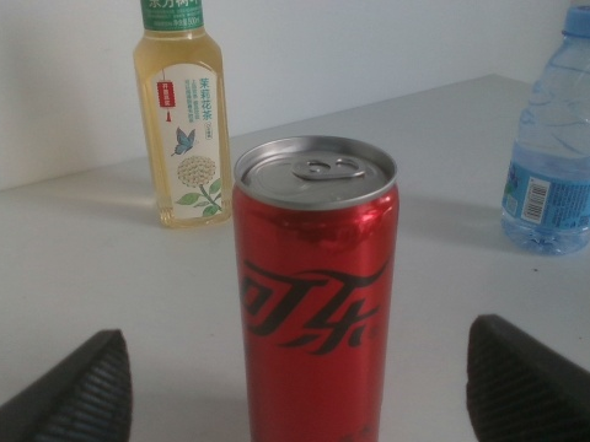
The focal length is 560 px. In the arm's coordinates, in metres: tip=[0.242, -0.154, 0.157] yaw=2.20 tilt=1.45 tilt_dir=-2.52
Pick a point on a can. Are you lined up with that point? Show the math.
Can: pixel (316, 289)
Spot straight below the gripper: below the picture
Gap right in the picture ≈ 0.007 m
Gap up in the picture ≈ 0.053 m
Picture right, in the arm's axes = (cos(yaw), sin(yaw)) = (cos(2.20), sin(2.20)) = (-0.589, 0.808)
Picture up, in the arm's axes = (-sin(yaw), cos(yaw)) = (-0.808, -0.589)
Move = gap right * picture right + gap up * picture up = 0.007 * (-0.589, 0.808) + 0.053 * (-0.808, -0.589) = (-0.047, -0.026) m
Target = tip + move = (0.242, -0.154) + (-0.047, -0.026) = (0.195, -0.180) m
Length of the move = sqrt((-0.047)^2 + (-0.026)^2) = 0.054 m
Lined up (within 0.02 m)? 0.054 >= 0.02, so no
